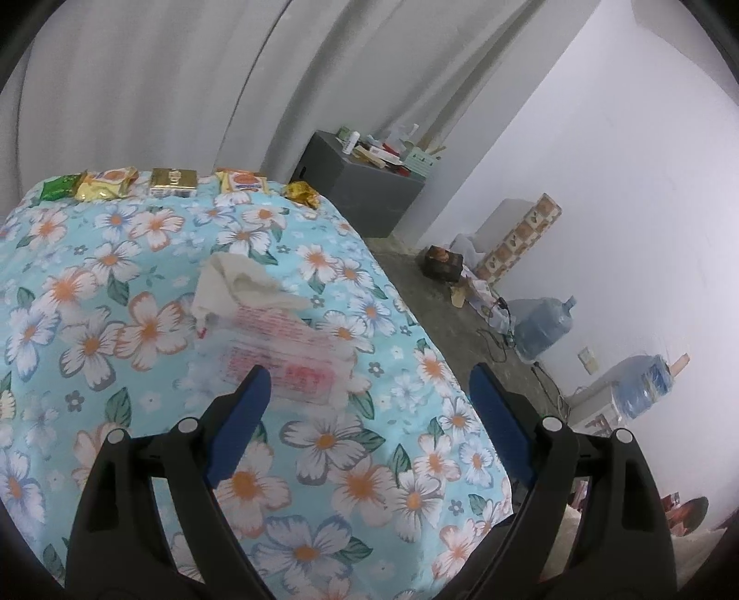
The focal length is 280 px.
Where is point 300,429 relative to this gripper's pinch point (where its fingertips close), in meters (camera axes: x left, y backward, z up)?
(0.056, -0.073, -0.073)

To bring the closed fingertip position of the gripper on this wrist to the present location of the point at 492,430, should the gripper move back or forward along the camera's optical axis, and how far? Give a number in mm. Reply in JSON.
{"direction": "back", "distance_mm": 46}

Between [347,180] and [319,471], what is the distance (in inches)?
43.11

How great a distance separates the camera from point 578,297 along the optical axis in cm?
144.1

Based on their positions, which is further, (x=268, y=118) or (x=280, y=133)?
(x=280, y=133)

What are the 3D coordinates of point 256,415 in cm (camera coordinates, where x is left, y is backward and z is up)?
(4.3, -9.3, -4.5)

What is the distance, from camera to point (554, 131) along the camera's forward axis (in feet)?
4.402

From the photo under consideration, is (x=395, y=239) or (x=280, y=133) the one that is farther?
(x=395, y=239)

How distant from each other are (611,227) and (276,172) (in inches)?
74.29

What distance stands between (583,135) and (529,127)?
0.519 meters

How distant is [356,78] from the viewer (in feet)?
3.202

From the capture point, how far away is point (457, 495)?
22.1 centimetres

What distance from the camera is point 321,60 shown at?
2.531ft

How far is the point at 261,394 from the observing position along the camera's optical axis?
0.100 metres

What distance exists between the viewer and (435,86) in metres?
1.186

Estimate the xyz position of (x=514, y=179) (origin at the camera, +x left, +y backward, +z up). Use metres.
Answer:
(-0.945, -1.605, 0.759)

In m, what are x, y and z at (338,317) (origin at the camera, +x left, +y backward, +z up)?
(0.037, -0.314, -0.025)

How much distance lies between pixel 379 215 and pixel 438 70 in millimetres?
874

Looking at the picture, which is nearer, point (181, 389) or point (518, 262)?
point (181, 389)

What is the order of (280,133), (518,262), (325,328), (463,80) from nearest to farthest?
1. (325,328)
2. (280,133)
3. (463,80)
4. (518,262)

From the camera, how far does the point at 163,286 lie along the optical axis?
21.7 centimetres

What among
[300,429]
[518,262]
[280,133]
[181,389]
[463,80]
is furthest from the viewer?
[518,262]

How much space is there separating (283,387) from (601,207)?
1.925 metres

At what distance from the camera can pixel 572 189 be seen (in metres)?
1.383

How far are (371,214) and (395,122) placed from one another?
54.3cm

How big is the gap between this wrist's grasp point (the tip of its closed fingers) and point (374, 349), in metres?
0.179

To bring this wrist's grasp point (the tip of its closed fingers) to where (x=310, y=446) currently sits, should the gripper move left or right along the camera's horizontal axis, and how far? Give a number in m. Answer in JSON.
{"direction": "left", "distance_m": 0.048}
